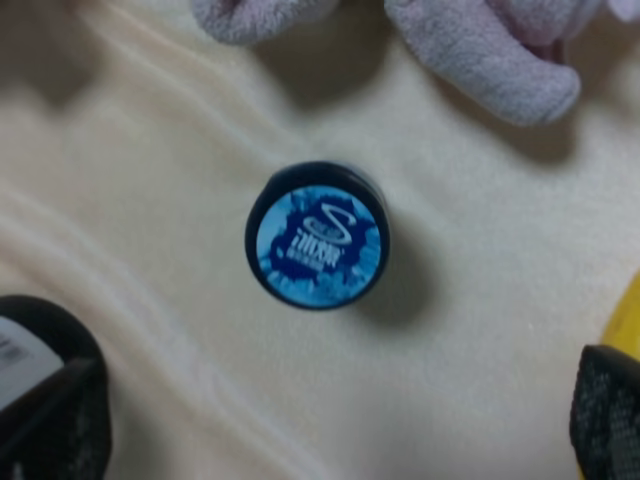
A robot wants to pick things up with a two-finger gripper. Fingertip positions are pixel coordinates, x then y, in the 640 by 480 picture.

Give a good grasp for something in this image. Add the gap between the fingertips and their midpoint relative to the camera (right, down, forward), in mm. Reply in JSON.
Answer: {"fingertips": [[240, 180], [405, 283]], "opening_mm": 70, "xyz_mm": [2, -4, 217]}

